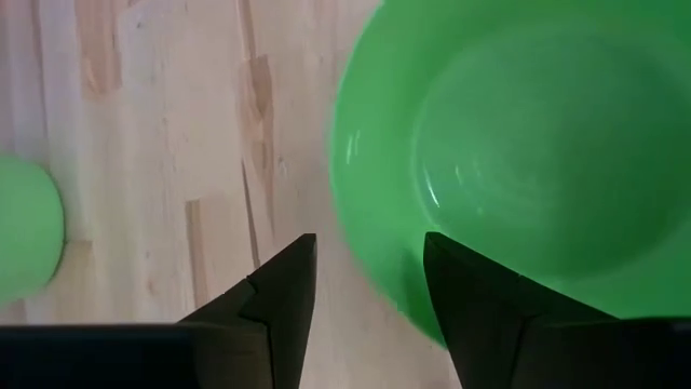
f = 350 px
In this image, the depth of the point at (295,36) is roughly 16.7 cm.
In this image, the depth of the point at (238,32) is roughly 18.1 cm.
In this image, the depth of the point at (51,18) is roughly 25.6 cm.
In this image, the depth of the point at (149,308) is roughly 20.5 cm.
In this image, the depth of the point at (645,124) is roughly 11.1 cm.
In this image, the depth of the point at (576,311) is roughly 6.1 cm.
